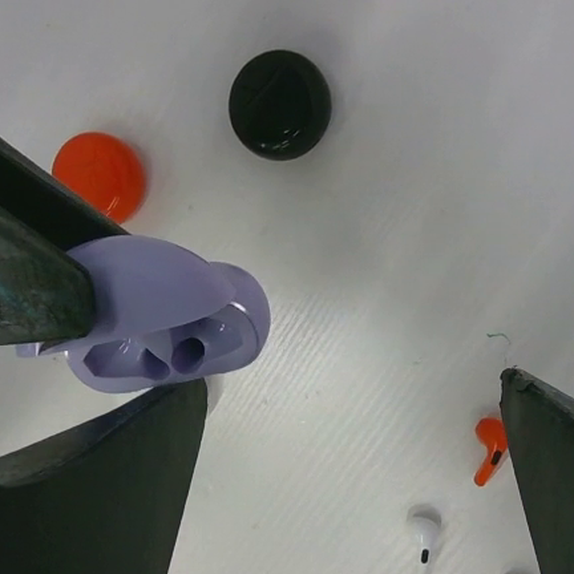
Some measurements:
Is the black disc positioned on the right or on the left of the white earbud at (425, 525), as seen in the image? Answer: left
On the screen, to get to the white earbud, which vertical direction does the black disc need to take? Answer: down
